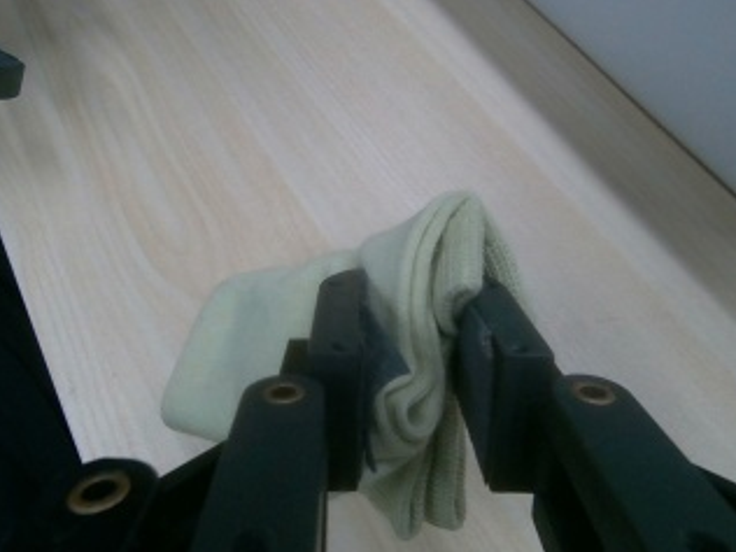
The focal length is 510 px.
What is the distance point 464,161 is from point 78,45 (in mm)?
194

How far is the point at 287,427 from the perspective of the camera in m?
0.06

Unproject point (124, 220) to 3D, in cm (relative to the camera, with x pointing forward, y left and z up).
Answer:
(20.2, 9.8, 2.3)

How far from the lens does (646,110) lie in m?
0.19

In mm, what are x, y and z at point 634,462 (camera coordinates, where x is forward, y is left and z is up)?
(56, -29, -20)

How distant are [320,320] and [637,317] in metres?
0.12

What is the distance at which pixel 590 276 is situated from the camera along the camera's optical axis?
0.563ft

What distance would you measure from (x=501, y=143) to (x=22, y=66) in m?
0.18

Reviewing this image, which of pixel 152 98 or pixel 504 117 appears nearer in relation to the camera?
pixel 504 117

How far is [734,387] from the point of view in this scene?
0.15 m

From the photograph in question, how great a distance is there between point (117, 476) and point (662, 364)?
158 mm

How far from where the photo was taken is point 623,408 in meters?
0.07

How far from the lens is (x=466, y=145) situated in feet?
0.64

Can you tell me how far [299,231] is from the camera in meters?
0.19

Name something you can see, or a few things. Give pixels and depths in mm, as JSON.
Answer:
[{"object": "pale green sock", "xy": [427, 266], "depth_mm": 94}]

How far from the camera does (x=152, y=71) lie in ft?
0.75

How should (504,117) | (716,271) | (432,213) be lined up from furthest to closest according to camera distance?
(504,117), (716,271), (432,213)

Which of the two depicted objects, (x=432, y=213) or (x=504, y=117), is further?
(x=504, y=117)
